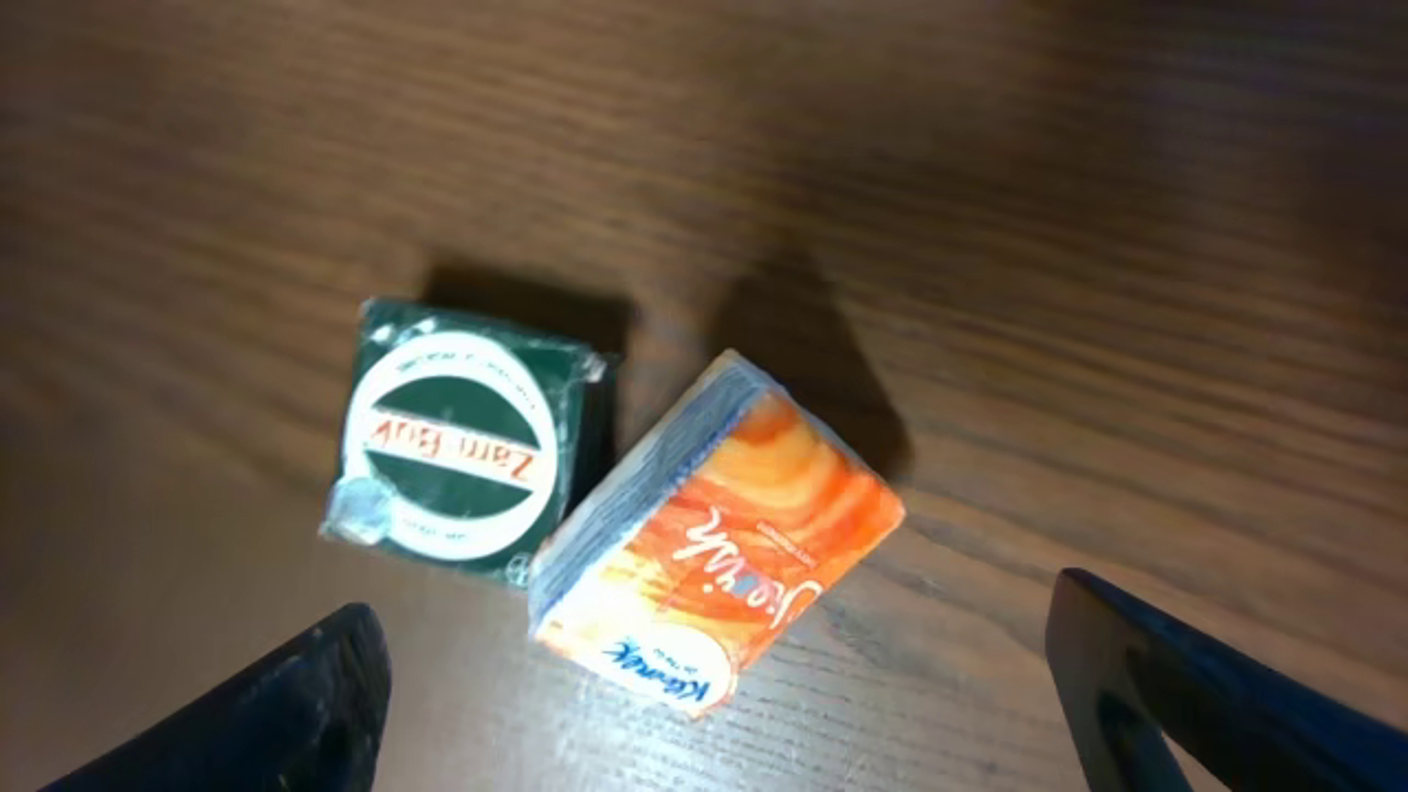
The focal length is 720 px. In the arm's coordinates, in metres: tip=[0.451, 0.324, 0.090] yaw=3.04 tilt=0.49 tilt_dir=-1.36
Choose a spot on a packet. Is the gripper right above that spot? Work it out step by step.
Packet: at (740, 507)
Spot straight below the gripper: (740, 568)
Gap right in the image ≈ 0.000 m
Gap up in the image ≈ 0.013 m
Image right, in the arm's axes = (cos(yaw), sin(yaw)) = (cos(3.04), sin(3.04)) = (-0.995, 0.101)
Image up, in the arm's axes = (-sin(yaw), cos(yaw)) = (-0.101, -0.995)
Move = gap right × image right + gap up × image up = 0.000 × (-0.995, 0.101) + 0.013 × (-0.101, -0.995) = (-0.001, -0.013) m
New position = tip + move = (0.451, 0.324) + (-0.001, -0.013) = (0.450, 0.311) m
Length of the move = √((-0.001)² + (-0.013)²) = 0.013 m
Lined up (within 0.02 m)? 0.013 < 0.02, so yes
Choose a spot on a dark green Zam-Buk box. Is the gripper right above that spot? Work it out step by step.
Dark green Zam-Buk box: at (471, 392)
Spot straight below the gripper: (740, 568)
Gap right in the image ≈ -0.067 m
Gap up in the image ≈ 0.036 m
Image right, in the arm's axes = (cos(yaw), sin(yaw)) = (cos(3.04), sin(3.04)) = (-0.995, 0.101)
Image up, in the arm's axes = (-sin(yaw), cos(yaw)) = (-0.101, -0.995)
Move = gap right × image right + gap up × image up = -0.067 × (-0.995, 0.101) + 0.036 × (-0.101, -0.995) = (0.063, -0.043) m
New position = tip + move = (0.451, 0.324) + (0.063, -0.043) = (0.514, 0.281) m
Length of the move = √(0.063² + (-0.043)²) = 0.076 m
Lined up (within 0.02 m)? 0.076 ≥ 0.02, so no
